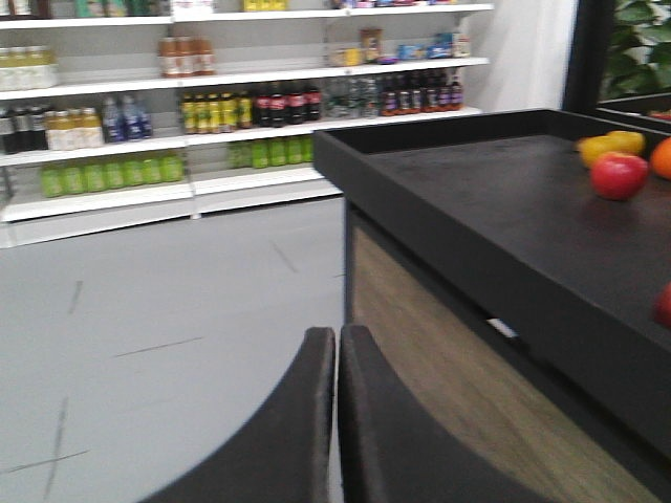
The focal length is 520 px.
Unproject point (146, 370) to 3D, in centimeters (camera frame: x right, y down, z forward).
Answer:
(-58.4, 42.9, 164.7)

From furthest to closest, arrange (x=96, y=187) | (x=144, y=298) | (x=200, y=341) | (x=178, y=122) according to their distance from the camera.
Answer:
(x=178, y=122) → (x=96, y=187) → (x=144, y=298) → (x=200, y=341)

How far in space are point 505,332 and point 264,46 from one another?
2.65 meters

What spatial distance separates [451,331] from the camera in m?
0.93

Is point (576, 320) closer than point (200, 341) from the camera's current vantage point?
Yes

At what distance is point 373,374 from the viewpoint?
0.09 meters

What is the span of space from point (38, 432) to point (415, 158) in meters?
1.24

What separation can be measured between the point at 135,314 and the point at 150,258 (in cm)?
49.9

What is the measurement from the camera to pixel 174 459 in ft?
4.31

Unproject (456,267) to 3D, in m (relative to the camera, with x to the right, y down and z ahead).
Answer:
(0.180, 0.049, 0.753)

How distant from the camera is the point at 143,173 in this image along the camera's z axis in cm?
287.1

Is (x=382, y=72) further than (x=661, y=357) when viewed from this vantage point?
Yes

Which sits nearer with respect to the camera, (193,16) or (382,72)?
(193,16)

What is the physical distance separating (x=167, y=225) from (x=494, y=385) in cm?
227.1

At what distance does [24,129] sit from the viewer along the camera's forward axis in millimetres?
2575

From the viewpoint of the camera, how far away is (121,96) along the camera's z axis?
9.135ft

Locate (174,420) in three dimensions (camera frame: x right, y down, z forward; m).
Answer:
(-0.432, 0.513, 1.437)

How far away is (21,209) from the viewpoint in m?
2.63

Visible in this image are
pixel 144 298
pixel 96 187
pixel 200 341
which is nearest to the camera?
pixel 200 341

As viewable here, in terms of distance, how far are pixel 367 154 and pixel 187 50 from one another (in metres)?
1.82

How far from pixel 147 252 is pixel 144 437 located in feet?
4.08

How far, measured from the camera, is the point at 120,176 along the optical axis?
2834mm

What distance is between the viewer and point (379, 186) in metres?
0.96
